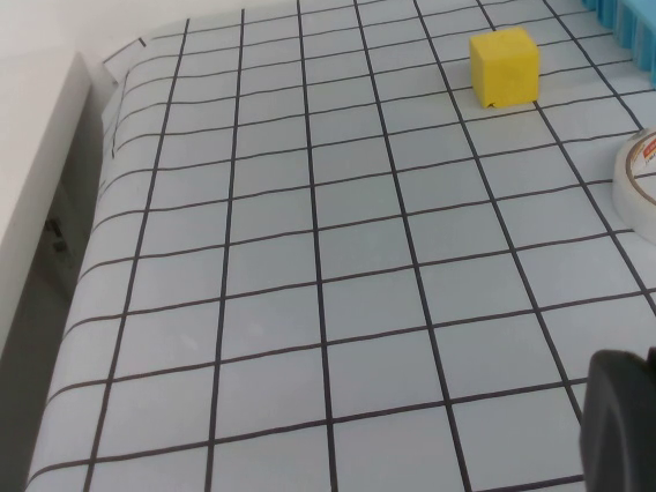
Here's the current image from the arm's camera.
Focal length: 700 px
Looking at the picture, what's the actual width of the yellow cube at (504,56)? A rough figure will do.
5 cm

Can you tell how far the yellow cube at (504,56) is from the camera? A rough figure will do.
45 cm

